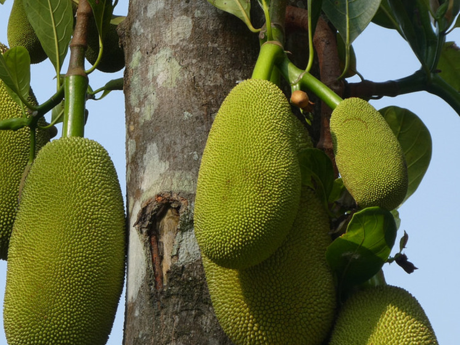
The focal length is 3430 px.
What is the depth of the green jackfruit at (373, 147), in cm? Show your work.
Edges: (345, 99), (390, 211)
Real size ≈ 18.1 cm
Size in the image = √((390 - 345)² + (211 - 99)²) = 121 px
Depth = focal length · real size / size in the image = 3430 · 18.1 / 121 = 513.1 cm
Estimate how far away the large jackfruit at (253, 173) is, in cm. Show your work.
Edges: (262, 79), (239, 269)
Real size ≈ 28.6 cm
Size in the image = √((262 - 239)² + (269 - 79)²) = 191 px
Depth = focal length · real size / size in the image = 3430 · 28.6 / 191 = 513.6 cm
